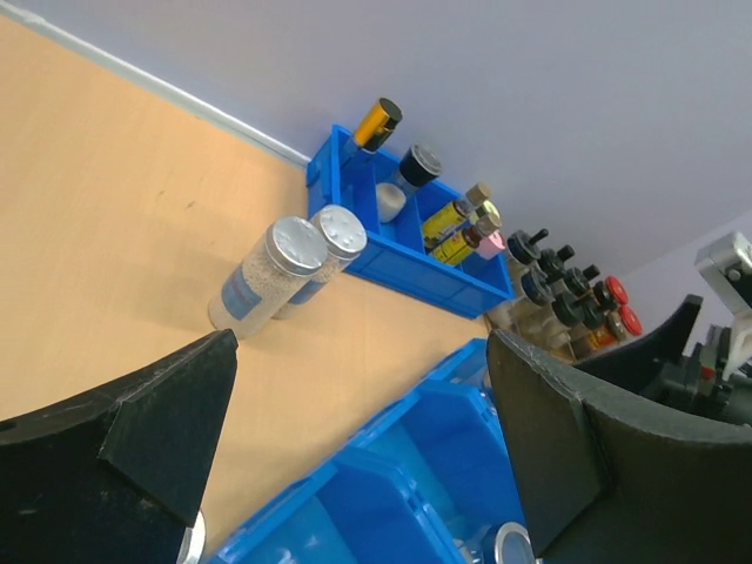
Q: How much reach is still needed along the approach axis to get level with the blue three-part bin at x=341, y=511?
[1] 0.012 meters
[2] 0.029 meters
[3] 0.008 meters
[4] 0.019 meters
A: [2] 0.029 meters
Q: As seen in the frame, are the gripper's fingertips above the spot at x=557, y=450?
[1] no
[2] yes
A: [2] yes
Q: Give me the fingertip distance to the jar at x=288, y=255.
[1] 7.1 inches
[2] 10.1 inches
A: [2] 10.1 inches
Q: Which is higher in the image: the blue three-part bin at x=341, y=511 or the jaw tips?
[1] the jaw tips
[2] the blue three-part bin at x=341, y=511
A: [1] the jaw tips
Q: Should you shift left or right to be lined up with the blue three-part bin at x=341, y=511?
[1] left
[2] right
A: [1] left
